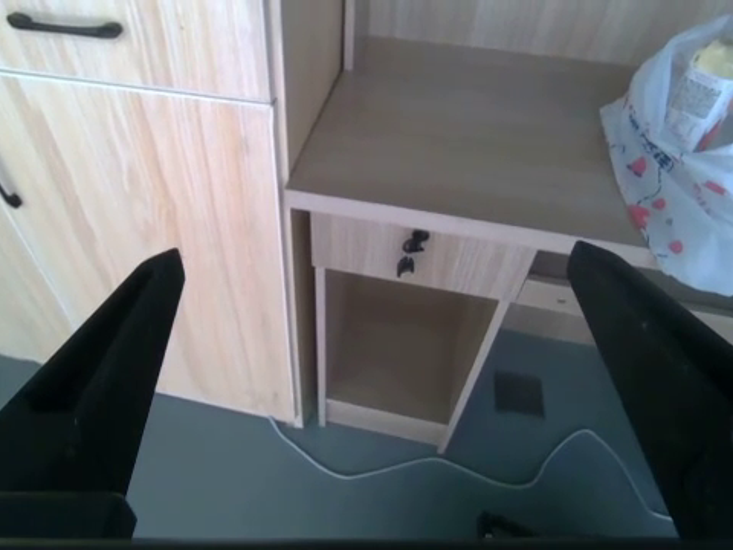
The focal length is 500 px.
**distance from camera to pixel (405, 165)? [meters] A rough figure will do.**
0.61 meters

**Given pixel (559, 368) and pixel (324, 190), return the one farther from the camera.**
pixel (559, 368)

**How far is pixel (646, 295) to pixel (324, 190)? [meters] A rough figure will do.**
0.49 meters

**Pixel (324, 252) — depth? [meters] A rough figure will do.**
0.65 meters

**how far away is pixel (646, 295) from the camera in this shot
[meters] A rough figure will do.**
0.11 meters

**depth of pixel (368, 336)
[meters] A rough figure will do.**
1.05 meters

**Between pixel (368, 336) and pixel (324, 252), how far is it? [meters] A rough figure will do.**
0.43 meters

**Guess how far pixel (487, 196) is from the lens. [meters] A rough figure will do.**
0.59 meters

